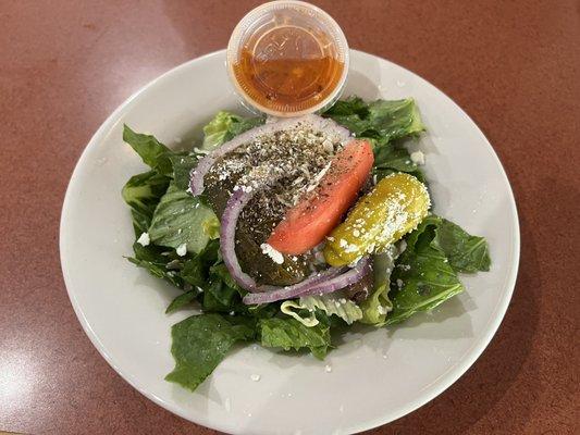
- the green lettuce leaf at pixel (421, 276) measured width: 4.8 cm
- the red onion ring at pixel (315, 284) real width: 1.0 cm
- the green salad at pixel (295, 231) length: 17.8 cm
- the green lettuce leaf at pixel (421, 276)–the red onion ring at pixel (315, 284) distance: 5.5 cm
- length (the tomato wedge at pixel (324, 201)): 6.9 cm
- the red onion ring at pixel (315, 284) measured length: 6.6 cm
